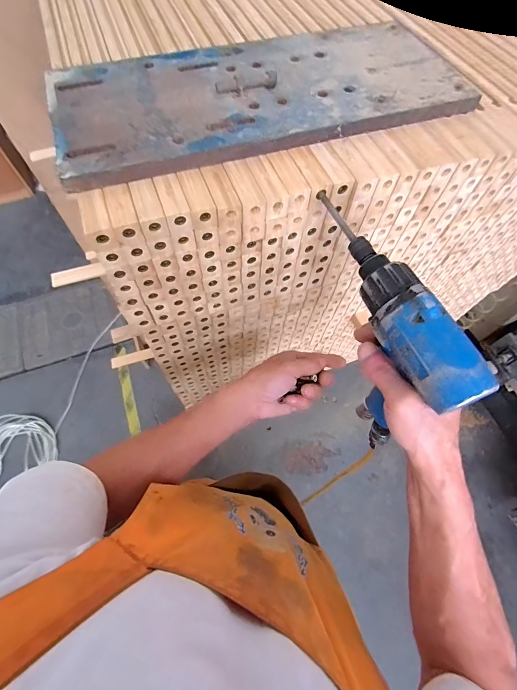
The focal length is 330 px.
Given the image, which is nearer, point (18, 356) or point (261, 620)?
point (261, 620)

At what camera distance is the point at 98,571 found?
0.214 m

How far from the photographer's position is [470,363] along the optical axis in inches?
8.96

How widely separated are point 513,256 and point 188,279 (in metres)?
0.640

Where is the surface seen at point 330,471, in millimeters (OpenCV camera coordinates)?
(315, 547, 1429)

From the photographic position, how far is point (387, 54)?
425mm

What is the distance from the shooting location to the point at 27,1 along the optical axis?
61.6 centimetres

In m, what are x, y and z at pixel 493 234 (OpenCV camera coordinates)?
(0.376, -0.177, 0.527)

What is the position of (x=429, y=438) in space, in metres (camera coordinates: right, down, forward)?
(0.141, 0.077, 0.273)

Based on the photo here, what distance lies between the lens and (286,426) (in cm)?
144.3

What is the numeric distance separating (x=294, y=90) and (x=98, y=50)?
282 mm

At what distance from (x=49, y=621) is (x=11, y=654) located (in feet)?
0.062

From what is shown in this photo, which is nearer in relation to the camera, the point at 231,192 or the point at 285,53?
the point at 231,192

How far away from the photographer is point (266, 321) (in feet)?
1.754

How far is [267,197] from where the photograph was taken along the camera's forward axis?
1.051 ft

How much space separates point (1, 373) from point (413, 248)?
2.015 metres

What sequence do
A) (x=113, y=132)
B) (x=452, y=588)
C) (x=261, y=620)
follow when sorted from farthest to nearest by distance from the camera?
(x=113, y=132) → (x=452, y=588) → (x=261, y=620)

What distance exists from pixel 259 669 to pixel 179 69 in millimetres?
563

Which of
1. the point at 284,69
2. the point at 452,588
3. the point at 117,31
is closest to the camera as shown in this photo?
the point at 452,588

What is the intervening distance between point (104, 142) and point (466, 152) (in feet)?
1.258

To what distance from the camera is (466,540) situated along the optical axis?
288 mm

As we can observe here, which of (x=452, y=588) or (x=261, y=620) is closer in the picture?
(x=261, y=620)

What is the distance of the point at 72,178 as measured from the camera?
302mm
